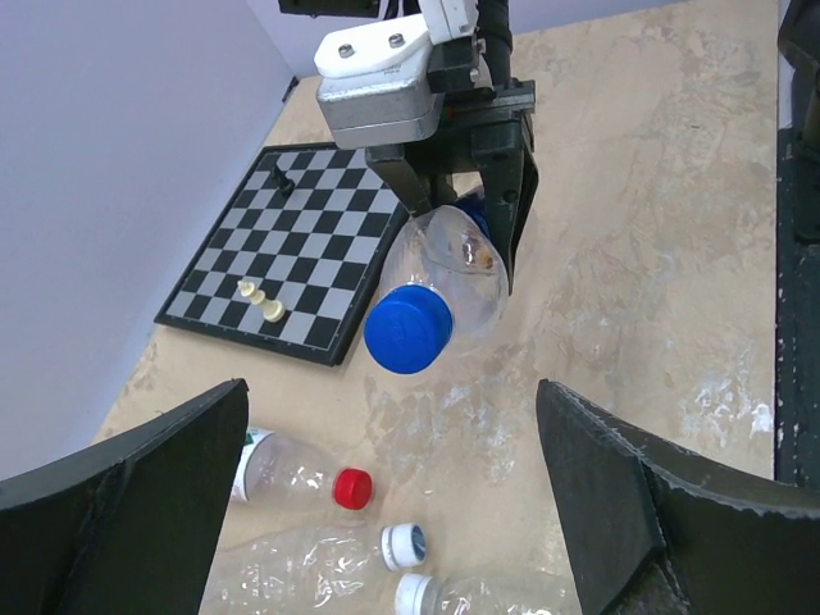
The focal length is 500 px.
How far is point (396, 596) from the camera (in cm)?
34.1
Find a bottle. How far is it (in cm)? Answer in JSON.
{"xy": [428, 294], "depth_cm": 19.1}
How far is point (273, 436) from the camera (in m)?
0.451
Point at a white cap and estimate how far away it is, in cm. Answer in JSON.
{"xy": [402, 541], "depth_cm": 35.9}
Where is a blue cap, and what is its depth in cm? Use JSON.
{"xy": [408, 327], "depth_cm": 18.5}
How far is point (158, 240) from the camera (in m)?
0.711
